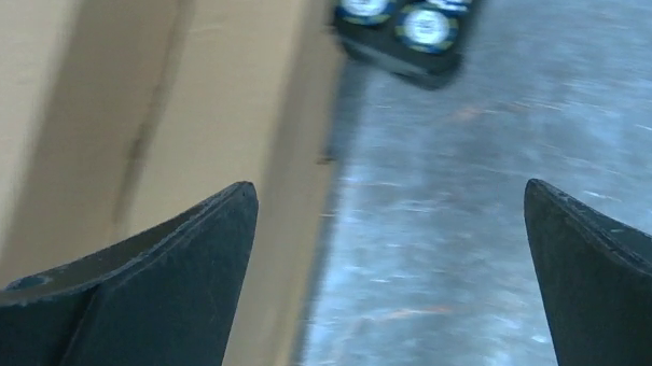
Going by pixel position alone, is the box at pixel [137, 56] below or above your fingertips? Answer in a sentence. In the photo, the box at pixel [137, 56] is above the fingertips.
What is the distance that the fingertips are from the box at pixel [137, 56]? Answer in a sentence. The distance separating the box at pixel [137, 56] from the fingertips is 5.0 inches.
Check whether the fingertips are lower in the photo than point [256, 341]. No.
